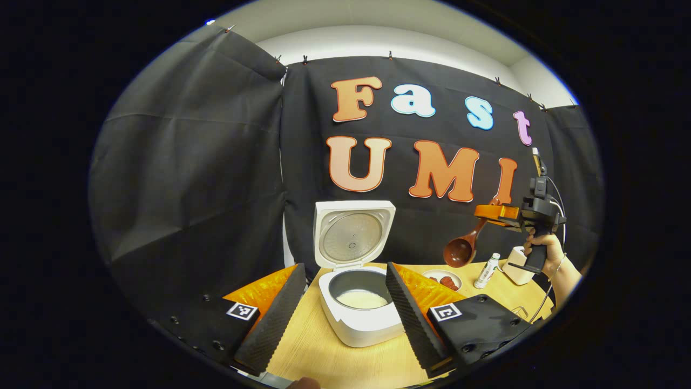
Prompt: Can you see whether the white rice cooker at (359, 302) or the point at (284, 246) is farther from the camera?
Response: The point at (284, 246) is the more distant one.

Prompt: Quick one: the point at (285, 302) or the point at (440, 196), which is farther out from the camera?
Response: I think the point at (440, 196).

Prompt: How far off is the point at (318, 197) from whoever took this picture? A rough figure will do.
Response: It's about 929 mm away.

